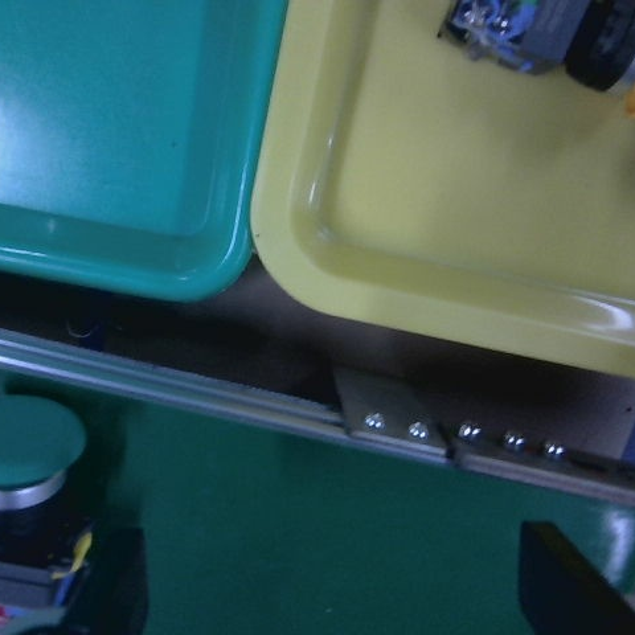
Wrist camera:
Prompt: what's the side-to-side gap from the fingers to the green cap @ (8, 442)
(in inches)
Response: 3.7 inches left

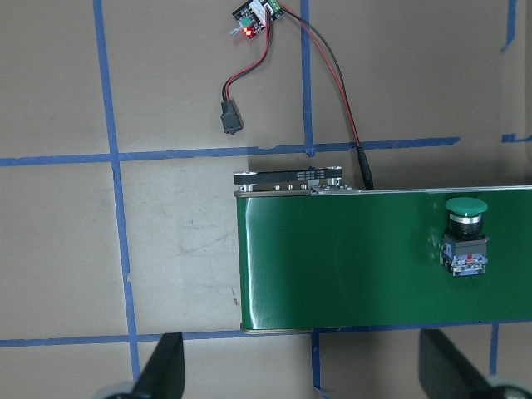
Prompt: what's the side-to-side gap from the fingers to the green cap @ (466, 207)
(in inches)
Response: 7.4 inches right

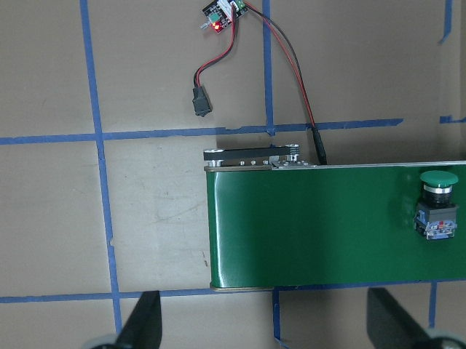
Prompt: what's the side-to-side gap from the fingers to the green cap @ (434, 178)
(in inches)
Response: 8.6 inches right

